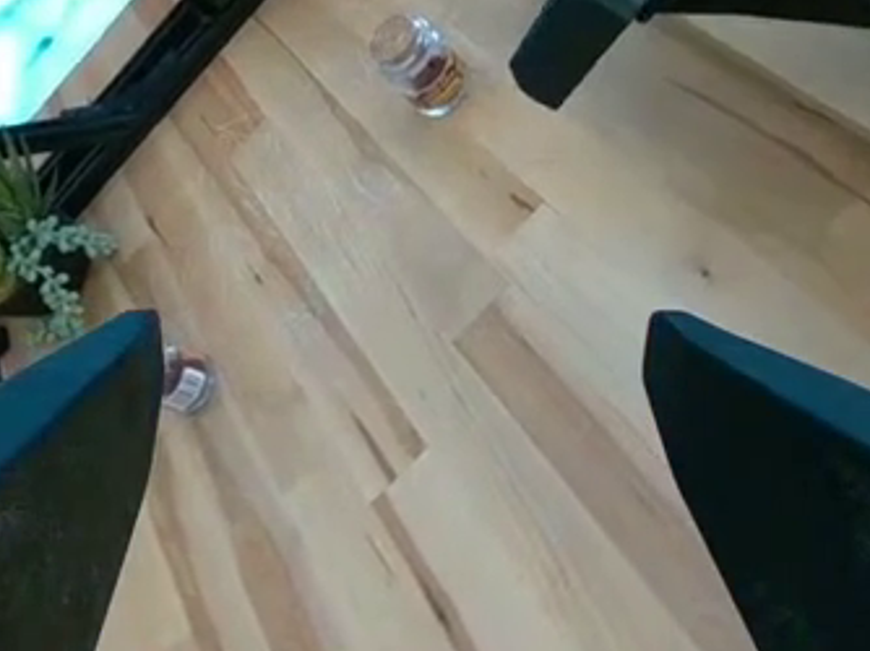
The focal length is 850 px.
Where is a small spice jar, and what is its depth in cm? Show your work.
Pixel: (420, 63)
Edges: (382, 24), (459, 101)
Apparent size = sqrt((459 - 382)^2 + (101 - 24)^2) = 109 px
Real size: about 6.7 cm
Depth = focal length * real size / apparent size = 850 * 6.7 / 109 = 52.2 cm
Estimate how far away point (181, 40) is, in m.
0.735
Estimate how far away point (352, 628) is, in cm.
41.3
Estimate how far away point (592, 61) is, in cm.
24.1
